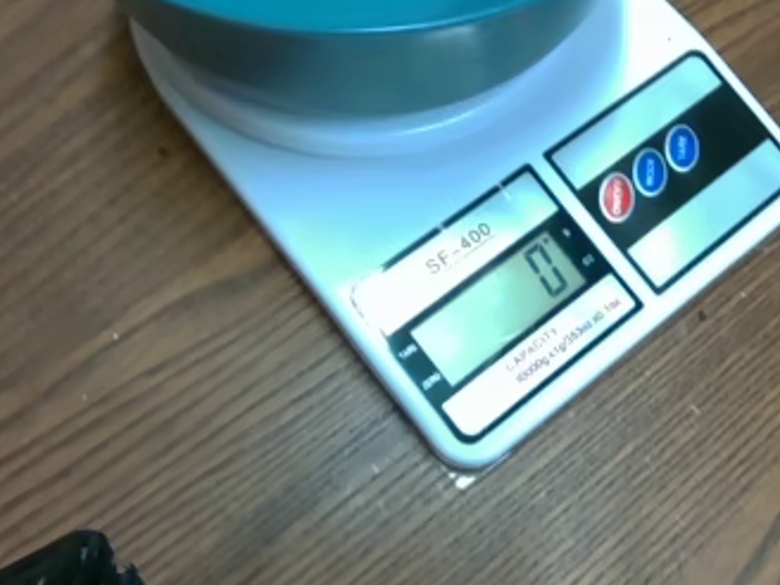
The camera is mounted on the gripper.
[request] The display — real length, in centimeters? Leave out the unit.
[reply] 5.1
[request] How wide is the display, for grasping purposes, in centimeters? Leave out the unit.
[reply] 2.0
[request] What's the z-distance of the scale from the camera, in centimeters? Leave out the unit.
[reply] 23.0
